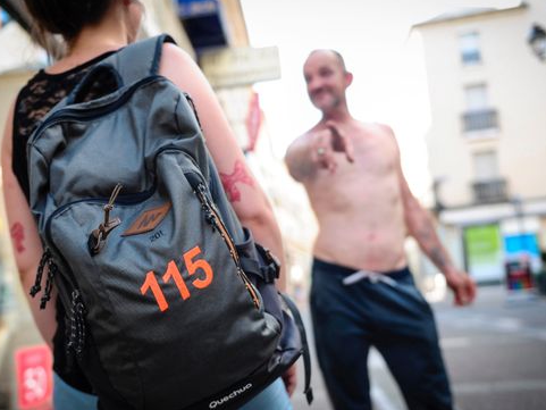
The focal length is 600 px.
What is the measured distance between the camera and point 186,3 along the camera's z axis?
208 inches

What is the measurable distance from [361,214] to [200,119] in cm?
110

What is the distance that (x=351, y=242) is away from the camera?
2.08 metres

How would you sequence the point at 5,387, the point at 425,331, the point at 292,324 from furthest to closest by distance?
the point at 5,387
the point at 425,331
the point at 292,324

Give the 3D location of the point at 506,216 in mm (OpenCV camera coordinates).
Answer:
(8687, 422, 22148)

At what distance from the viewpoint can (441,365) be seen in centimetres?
197

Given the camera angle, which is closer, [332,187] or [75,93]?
[75,93]

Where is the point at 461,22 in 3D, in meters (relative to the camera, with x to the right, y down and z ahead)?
(0.69, -0.67, 2.19)

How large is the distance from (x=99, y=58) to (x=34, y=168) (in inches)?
11.6

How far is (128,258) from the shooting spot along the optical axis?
0.87m

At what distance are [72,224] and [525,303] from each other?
15977mm

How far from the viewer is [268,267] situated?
1007mm

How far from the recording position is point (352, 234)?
82.3 inches

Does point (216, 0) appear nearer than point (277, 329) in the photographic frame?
No

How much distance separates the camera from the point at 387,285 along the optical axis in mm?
2012

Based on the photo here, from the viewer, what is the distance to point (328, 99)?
179 centimetres

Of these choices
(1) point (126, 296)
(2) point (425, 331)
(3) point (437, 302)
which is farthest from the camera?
(3) point (437, 302)

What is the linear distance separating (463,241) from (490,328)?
15.3m

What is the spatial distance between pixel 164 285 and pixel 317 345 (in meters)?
1.38

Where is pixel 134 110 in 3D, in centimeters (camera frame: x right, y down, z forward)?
(-23, -15, 98)

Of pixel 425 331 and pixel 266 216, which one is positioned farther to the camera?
pixel 425 331

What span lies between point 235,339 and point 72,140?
43 cm

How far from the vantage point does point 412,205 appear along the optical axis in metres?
2.29
